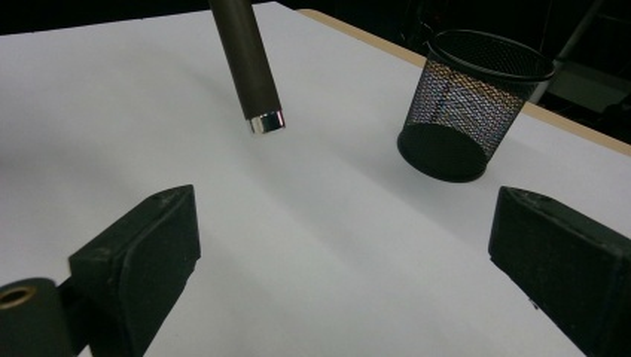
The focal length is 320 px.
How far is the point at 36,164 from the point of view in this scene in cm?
23.4

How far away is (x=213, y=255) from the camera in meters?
0.198

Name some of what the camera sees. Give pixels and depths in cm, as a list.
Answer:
- silver-tipped handle (249, 67): 14.5 cm

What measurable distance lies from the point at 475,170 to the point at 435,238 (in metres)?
0.084

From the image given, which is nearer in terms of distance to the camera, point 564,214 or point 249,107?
point 564,214

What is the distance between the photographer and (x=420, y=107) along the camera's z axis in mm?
263

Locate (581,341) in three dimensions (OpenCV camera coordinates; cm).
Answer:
(5.4, 3.3, 6.5)

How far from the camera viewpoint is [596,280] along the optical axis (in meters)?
0.061

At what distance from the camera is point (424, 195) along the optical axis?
0.260 metres

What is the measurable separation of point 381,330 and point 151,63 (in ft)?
1.190

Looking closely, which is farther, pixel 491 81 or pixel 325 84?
pixel 325 84

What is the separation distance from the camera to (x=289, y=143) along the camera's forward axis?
0.288 metres

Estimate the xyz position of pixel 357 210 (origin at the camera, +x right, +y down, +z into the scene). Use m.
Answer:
(0.032, 0.024, 0.240)

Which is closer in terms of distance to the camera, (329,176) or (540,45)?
(329,176)

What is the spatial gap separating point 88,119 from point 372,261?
0.872 ft

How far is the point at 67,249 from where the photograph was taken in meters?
0.189

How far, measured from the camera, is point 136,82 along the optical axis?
33.3 centimetres
